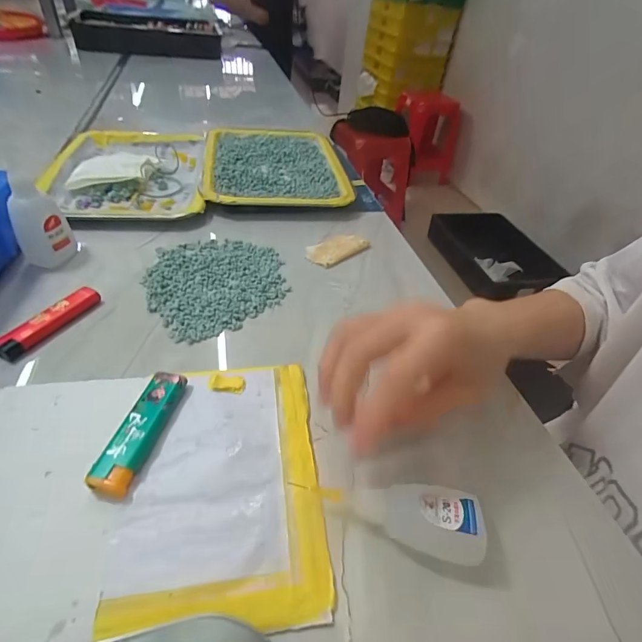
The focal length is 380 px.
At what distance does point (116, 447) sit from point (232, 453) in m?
0.06

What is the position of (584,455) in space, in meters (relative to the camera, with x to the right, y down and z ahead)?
(0.203, 0.104, 0.290)

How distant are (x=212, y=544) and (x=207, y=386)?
0.10m

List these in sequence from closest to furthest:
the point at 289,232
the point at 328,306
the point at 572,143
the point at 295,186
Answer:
the point at 328,306 < the point at 289,232 < the point at 295,186 < the point at 572,143

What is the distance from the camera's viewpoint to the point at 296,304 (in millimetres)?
343

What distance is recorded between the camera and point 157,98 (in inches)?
48.81

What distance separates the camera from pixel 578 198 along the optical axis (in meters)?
1.66

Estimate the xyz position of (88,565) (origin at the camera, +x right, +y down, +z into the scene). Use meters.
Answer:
(-0.112, 0.118, 0.182)

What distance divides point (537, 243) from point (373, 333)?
7.695 ft

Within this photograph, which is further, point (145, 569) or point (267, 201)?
point (267, 201)

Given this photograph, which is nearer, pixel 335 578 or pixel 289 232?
pixel 335 578

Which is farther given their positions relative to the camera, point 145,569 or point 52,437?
point 52,437

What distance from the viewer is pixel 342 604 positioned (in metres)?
0.18

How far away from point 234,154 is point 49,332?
1.249 ft

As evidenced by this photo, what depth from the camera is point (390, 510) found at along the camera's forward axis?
0.20 m

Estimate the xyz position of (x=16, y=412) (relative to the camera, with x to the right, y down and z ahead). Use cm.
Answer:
(-19.3, 5.8, 23.8)

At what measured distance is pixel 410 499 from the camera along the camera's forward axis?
0.674 ft

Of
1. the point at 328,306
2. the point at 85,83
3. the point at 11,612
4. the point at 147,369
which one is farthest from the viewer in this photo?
the point at 85,83

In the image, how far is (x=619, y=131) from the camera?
1142 millimetres

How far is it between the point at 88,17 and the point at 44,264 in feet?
4.46

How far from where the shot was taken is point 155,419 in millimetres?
229

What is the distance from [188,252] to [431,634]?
350mm

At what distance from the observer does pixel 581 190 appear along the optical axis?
1.60 meters
